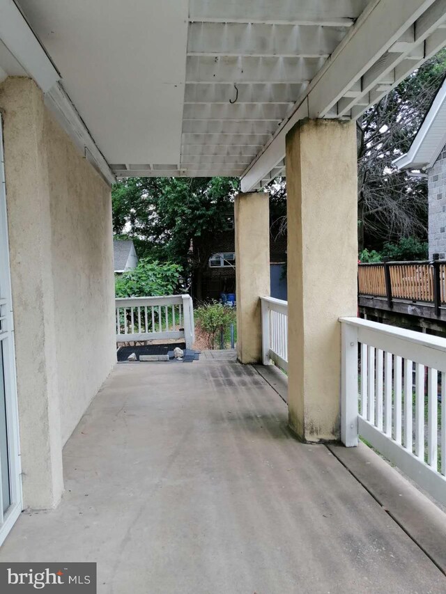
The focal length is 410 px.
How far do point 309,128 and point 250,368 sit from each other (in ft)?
11.4

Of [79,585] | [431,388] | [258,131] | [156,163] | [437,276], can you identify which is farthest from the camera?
[437,276]

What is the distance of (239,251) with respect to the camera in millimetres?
5926

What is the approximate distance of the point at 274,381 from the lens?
4.93m

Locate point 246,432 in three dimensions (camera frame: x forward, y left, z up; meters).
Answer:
(3.34, -0.19, -1.10)

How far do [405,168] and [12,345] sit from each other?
9.60 metres

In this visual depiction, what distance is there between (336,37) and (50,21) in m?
1.60

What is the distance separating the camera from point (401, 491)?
2.40m

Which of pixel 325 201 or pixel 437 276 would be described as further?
pixel 437 276

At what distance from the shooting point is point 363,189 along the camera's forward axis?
14.8 meters

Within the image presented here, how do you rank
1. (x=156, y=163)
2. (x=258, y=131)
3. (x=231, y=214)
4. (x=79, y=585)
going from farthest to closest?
(x=231, y=214) > (x=156, y=163) > (x=258, y=131) > (x=79, y=585)

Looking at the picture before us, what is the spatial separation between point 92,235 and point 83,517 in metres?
3.14

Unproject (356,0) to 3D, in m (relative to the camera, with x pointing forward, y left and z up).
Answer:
(2.14, -0.69, 1.54)

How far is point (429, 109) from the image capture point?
8.78m

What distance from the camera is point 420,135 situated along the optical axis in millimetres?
8695

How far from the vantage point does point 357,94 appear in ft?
8.55

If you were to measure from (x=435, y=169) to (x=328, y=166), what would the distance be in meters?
7.60

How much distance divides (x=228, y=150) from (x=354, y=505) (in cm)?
387

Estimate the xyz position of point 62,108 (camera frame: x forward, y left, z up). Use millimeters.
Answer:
(3057, 1192, 1402)

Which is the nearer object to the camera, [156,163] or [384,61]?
[384,61]

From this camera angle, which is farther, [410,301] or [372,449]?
[410,301]

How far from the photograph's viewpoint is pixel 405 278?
8648 mm

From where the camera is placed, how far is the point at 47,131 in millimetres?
2842
